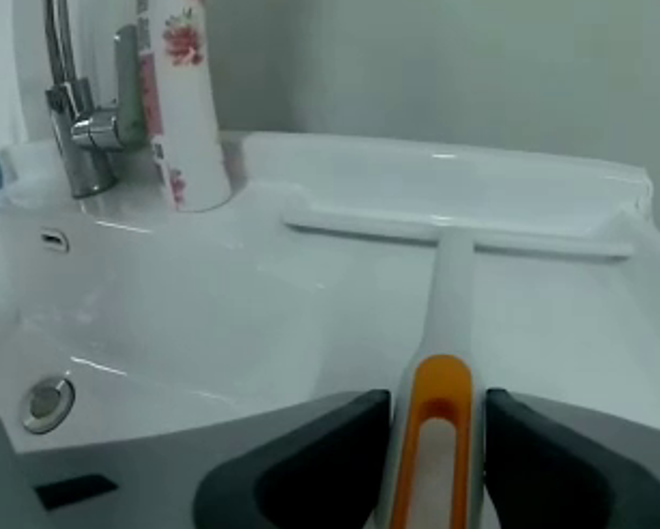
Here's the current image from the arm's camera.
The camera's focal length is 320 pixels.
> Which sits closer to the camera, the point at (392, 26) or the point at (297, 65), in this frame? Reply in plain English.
It looks like the point at (392, 26) is nearer.
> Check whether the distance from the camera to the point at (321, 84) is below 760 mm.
yes
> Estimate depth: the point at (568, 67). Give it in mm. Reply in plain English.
Roughly 239 mm from the viewpoint.
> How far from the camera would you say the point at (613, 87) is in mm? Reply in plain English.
Estimated at 226 mm.
